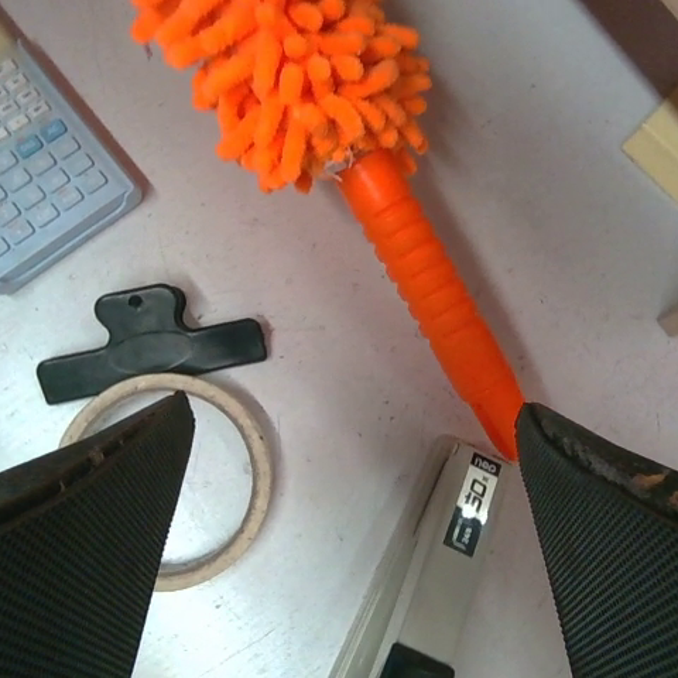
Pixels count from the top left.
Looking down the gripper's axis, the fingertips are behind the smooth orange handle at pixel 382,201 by 93 millimeters.
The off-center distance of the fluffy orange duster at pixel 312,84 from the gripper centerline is 15 millimeters to the left.
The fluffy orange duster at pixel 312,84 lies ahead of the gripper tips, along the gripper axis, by 102 millimeters.
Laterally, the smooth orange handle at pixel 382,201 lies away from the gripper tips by 9 millimeters to the right.
